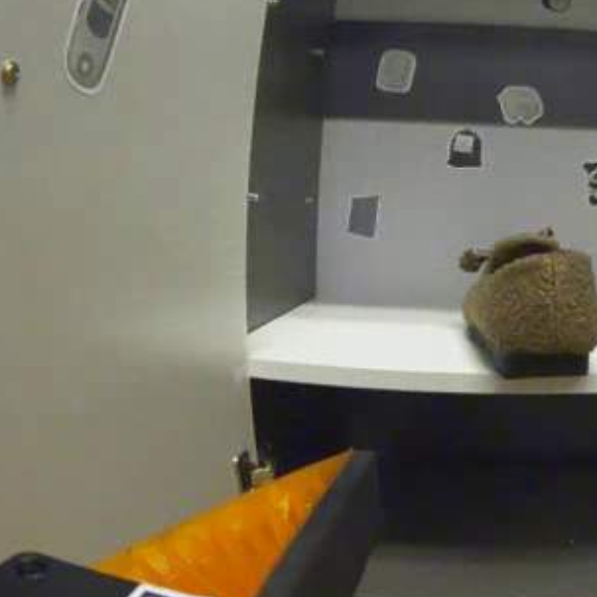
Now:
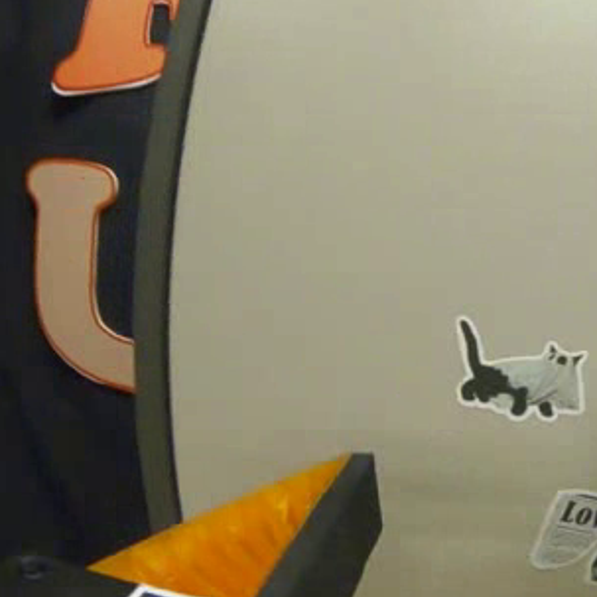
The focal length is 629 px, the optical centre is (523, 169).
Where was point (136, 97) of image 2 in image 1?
hidden
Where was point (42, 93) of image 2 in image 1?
hidden
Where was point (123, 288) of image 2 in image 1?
hidden
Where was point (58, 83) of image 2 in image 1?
hidden
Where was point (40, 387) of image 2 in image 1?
hidden
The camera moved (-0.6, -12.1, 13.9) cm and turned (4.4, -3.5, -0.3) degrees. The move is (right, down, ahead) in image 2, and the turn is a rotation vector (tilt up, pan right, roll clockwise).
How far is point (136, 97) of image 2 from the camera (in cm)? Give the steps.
Match in image 1: hidden, so can't triangulate
Depth ≈ 72.7 cm
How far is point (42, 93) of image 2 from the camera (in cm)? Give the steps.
Match in image 1: hidden, so can't triangulate
Depth ≈ 70.1 cm
